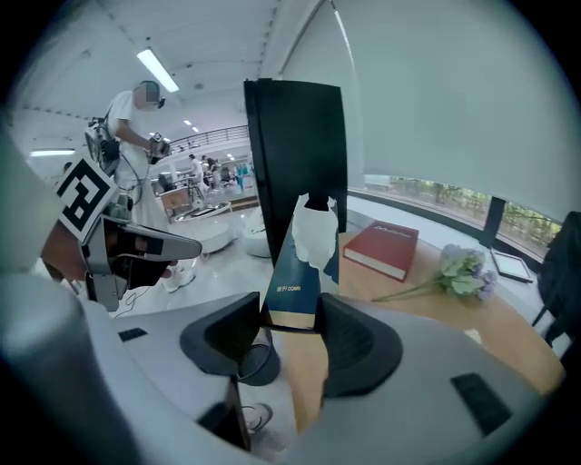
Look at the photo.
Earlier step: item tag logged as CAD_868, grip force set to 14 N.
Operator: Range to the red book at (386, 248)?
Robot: Around 0.321 m.
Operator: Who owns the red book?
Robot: Can't tell from the photo.
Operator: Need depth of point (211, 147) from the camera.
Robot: 4.455 m or so.
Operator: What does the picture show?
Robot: A gripper holds a dark blue item with a white patch near a wooden table with a red book and flowers, while a person in white stands in the background.
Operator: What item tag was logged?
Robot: The item tag logged was CAD_868.
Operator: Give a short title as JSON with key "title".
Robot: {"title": "Gripper at a Wooden Table by the Window"}
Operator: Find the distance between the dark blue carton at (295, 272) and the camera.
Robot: Roughly 0.100 m from the viewpoint.
